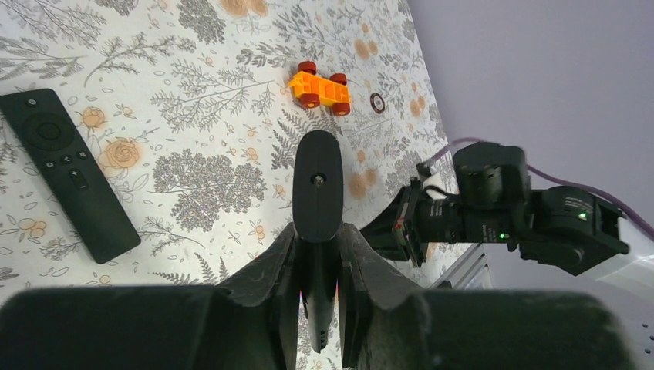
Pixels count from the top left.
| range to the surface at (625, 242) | 320 millimetres |
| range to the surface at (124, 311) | 32 millimetres |
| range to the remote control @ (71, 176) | 271 millimetres |
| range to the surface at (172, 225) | 333 millimetres |
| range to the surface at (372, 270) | 89 millimetres |
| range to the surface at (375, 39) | 657 millimetres |
